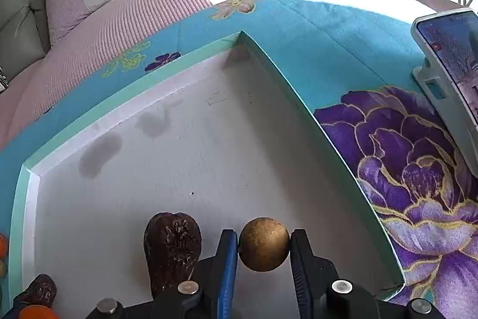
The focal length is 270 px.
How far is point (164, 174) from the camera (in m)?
0.192
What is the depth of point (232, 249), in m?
0.104
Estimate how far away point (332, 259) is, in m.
0.137
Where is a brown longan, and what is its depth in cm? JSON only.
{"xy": [264, 249], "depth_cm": 11.4}
